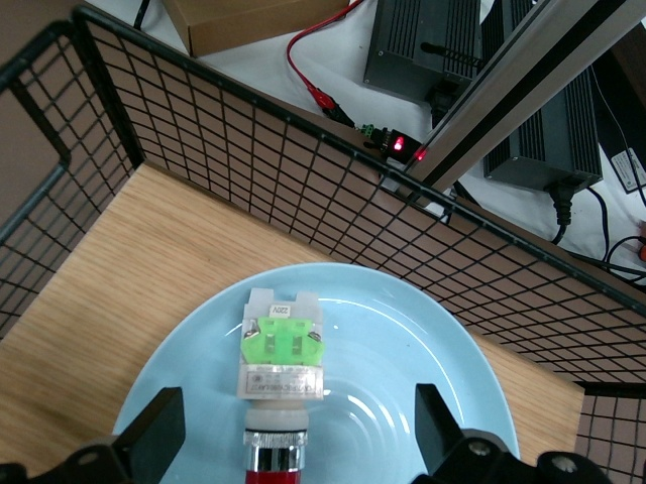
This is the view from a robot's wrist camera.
**Checking: how far is the point at 342,281 from my camera right now?**
Around 20.1 cm

**Which is more close to camera, the red button at pixel 282,365 or the pale blue plate at pixel 403,332?**
The red button

**how far is the pale blue plate at pixel 403,332 from the point at 347,384 in real life**
Around 4.0 cm

**distance from camera to the point at 423,116?**
Around 47.4 cm

**Of the point at 153,413 and the point at 35,396, which is a longer way from the camera?**
The point at 35,396

**Using depth, how far is the red button at pixel 282,365 from the point at 254,402?**
Around 2.1 cm

**How far back from the lens is the point at 254,402?**
Around 16.9 cm

